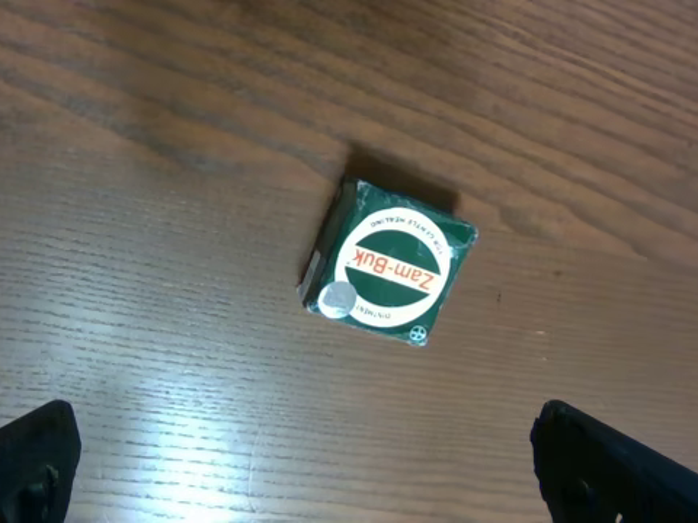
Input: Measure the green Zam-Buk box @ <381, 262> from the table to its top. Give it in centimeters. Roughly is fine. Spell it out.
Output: three centimetres
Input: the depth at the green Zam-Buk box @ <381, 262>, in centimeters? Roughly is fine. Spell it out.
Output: twenty-one centimetres
